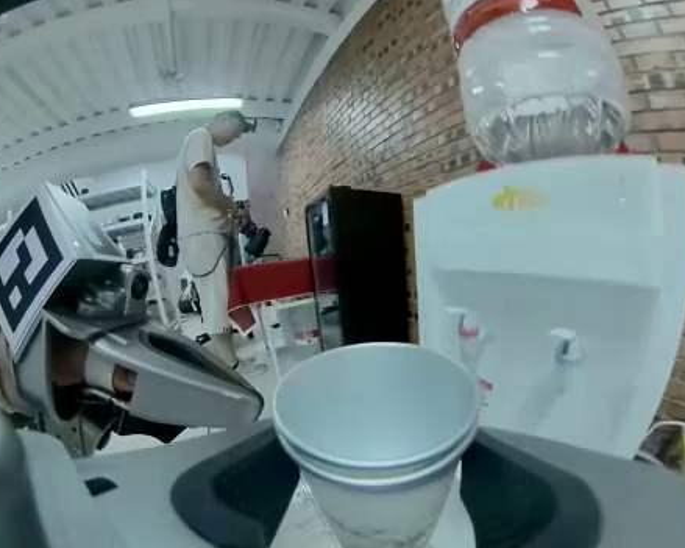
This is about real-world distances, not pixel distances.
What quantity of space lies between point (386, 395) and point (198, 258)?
4.743 feet

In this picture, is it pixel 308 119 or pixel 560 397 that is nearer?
pixel 560 397

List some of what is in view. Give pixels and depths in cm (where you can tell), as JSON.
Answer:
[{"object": "cup", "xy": [378, 448]}, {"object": "person", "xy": [205, 216], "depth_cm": 124.1}]

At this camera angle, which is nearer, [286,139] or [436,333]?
[436,333]

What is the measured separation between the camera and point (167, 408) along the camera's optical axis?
0.325 feet

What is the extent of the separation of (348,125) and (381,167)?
52.5cm

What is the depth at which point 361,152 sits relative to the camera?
144.0 cm

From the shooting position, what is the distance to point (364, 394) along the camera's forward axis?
0.09 meters

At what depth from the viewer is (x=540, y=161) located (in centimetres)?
15.8

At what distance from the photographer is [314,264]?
125.9 centimetres

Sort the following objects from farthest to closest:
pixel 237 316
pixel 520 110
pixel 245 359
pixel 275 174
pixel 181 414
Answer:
pixel 275 174 → pixel 245 359 → pixel 237 316 → pixel 520 110 → pixel 181 414

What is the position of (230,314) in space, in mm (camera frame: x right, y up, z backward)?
(-588, -198, -1176)

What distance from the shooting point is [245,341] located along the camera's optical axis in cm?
227.0

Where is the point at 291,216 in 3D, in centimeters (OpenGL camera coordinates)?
(-69.2, 77.6, -316.6)

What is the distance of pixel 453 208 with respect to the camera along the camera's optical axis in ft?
0.80

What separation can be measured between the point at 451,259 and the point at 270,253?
157.14 inches

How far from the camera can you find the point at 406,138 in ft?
3.49

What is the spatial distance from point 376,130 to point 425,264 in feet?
4.16
